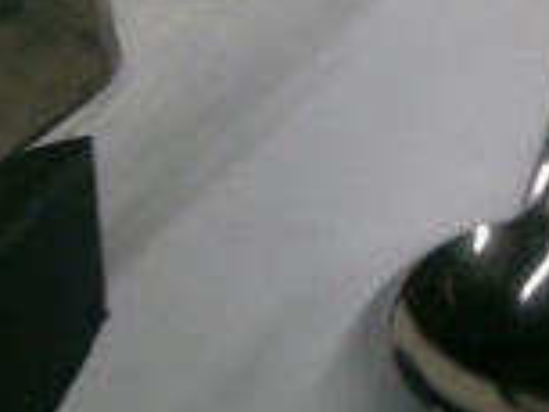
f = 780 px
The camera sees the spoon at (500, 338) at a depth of 130 mm.
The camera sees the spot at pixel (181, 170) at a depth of 156 mm.
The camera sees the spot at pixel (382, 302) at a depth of 145 mm.
